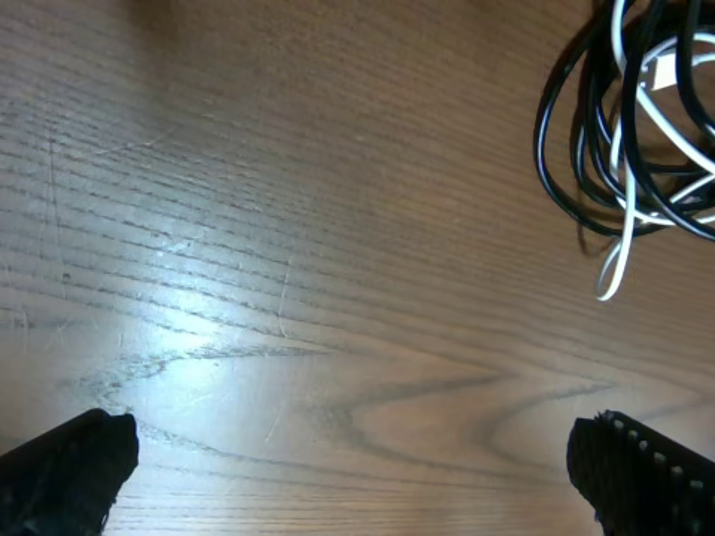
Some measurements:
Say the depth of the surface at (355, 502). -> Around 287 millimeters.
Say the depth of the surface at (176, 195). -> Around 173 millimeters.
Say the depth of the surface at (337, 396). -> Around 242 millimeters.
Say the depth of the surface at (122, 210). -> Around 171 millimeters.
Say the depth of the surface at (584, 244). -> Around 241 millimeters.
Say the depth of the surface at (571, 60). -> Around 189 millimeters.
